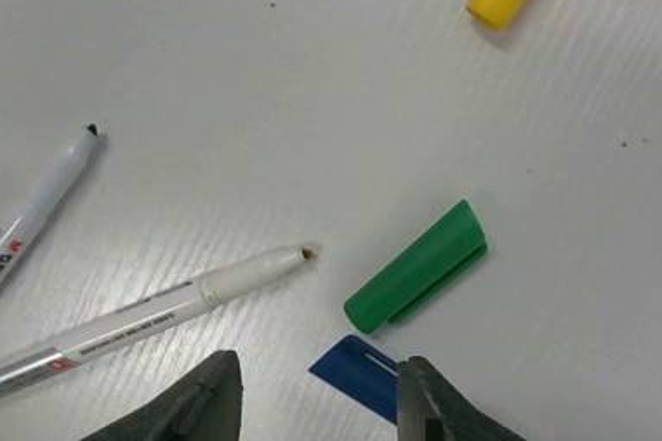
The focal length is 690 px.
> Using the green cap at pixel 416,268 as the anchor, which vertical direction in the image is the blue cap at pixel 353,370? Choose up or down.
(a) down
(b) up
(a)
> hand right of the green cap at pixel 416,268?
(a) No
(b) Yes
(a)
